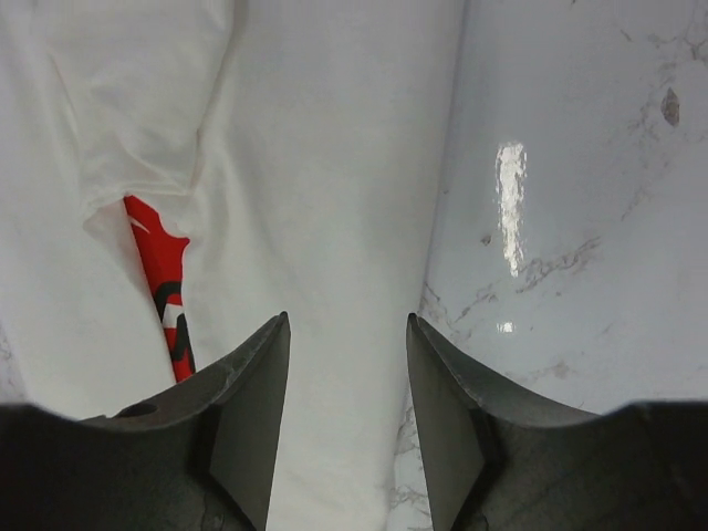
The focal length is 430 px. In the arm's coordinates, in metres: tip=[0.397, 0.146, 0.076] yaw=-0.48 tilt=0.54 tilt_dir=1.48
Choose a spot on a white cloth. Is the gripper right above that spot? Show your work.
White cloth: pixel (299, 187)
Spot straight below the gripper: (375, 264)
Gap right in the picture: about -0.035 m
Gap up in the picture: about 0.036 m
Picture right, in the arm's axes = (cos(yaw), sin(yaw)) = (cos(-0.48), sin(-0.48)) = (0.887, -0.462)
Picture up, in the arm's axes = (-sin(yaw), cos(yaw)) = (0.462, 0.887)
Move = gap right * picture right + gap up * picture up = -0.035 * (0.887, -0.462) + 0.036 * (0.462, 0.887) = (-0.014, 0.048) m
Goal = tip + move = (0.397, 0.146) + (-0.014, 0.048) = (0.383, 0.194) m
Distance to move = sqrt((-0.014)^2 + 0.048^2) = 0.050 m
Lined up (within 0.02 m)? 0.050 >= 0.02, so no
